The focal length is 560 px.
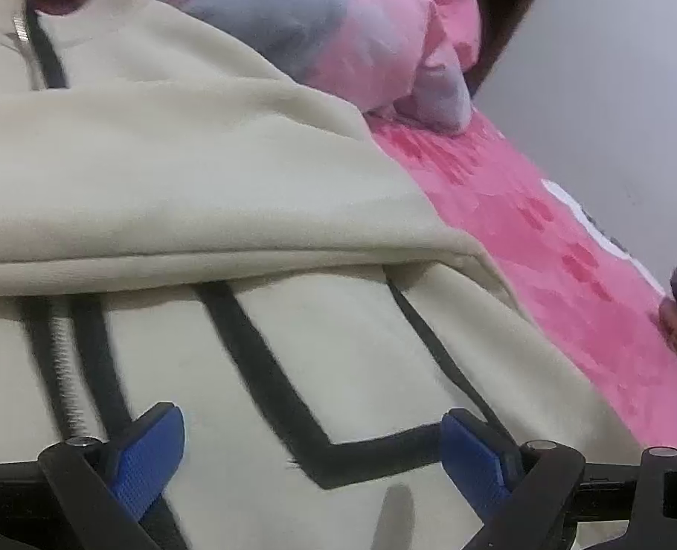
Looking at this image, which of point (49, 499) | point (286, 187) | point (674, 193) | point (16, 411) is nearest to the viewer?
point (49, 499)

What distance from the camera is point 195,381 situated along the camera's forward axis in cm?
17.3

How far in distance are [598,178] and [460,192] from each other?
49.60 inches

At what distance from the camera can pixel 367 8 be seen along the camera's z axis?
1.551ft

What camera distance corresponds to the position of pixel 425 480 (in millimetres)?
175

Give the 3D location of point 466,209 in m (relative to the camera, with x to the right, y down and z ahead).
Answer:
(0.120, -0.062, 0.513)

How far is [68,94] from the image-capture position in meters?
0.269

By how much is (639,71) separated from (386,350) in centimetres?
170.5

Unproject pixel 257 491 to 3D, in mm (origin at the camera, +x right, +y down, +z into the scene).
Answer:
(-22, 60, 146)

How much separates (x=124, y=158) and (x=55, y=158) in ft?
0.117

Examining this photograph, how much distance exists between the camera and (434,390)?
0.727ft

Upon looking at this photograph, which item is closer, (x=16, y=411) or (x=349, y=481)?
(x=16, y=411)

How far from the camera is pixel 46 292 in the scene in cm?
16.8

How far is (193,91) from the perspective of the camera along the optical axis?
0.327 m

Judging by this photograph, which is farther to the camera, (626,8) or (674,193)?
(626,8)

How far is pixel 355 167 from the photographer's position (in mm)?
334

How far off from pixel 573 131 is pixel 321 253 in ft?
5.633

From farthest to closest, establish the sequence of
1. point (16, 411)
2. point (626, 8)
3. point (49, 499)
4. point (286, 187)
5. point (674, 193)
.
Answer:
point (626, 8), point (674, 193), point (286, 187), point (16, 411), point (49, 499)

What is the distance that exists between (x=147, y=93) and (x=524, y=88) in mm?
1899

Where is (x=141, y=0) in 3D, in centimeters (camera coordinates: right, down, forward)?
(-15.0, -21.4, 37.6)

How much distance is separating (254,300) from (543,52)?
201.0 cm

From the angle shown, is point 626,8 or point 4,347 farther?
point 626,8

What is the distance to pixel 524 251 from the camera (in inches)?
19.97
